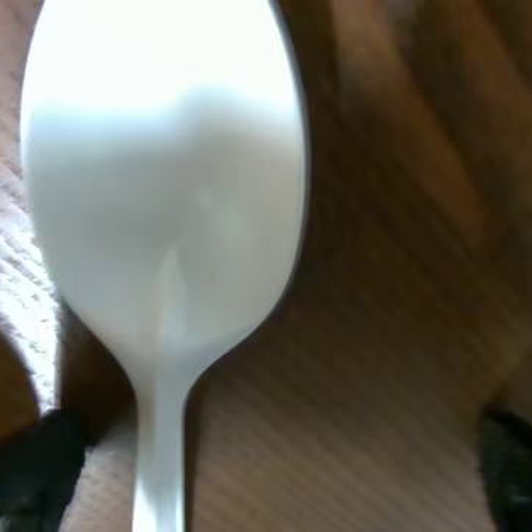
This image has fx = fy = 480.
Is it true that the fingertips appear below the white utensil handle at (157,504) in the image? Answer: no
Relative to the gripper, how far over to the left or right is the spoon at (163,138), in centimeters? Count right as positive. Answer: -1.5
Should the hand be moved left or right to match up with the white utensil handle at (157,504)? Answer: left
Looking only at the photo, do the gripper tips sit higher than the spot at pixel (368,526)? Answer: yes
